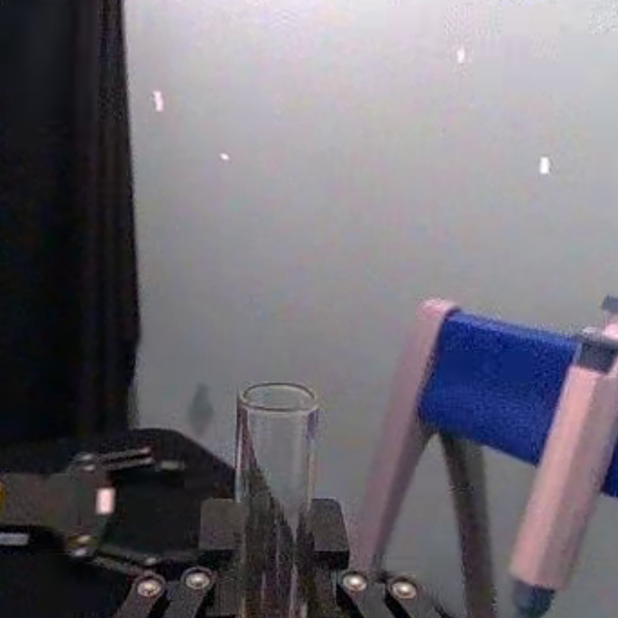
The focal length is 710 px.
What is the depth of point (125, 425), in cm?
112.2
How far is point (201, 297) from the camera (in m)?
0.914
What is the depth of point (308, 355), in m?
0.728
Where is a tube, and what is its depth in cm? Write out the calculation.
Position in the image: (275, 412)
Edge pixels: (241, 523), (308, 525)
Apparent size = √((308 - 241)² + (525 - 523)²) = 67 px
Physical size ≈ 1.3 cm
Depth = focal length × physical size / apparent size = 710 × 1.3 / 67 = 13.8 cm
